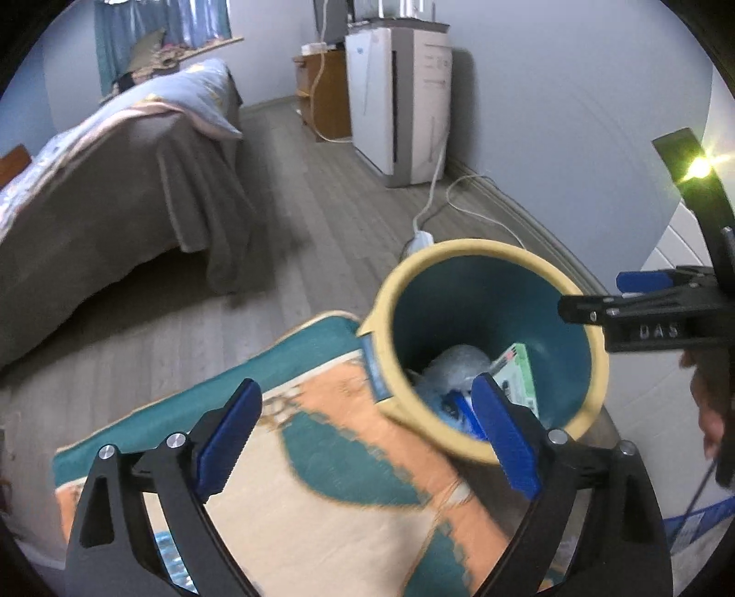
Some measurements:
Roughly how far is the surface at (205, 187) from the surface at (542, 108) in the actual scene (millimetres)? Digits only.

816

Roughly how far is the surface at (326, 495) from the surface at (482, 398) in the actual scene (millimetres)? Digits only.

163

Roughly how far is the surface at (383, 104) from the surface at (602, 301) in the actual scene (millimetres)? Digits only.

849

The surface at (205, 187) is how far from the camera (millimetres)? Digits only.

490

What depth does the camera see the surface at (326, 495) at (millimetres)? Digits only.

186

Tell me the distance from the viewpoint to the surface at (269, 82). Answer in millimetres. Digits only.

2077

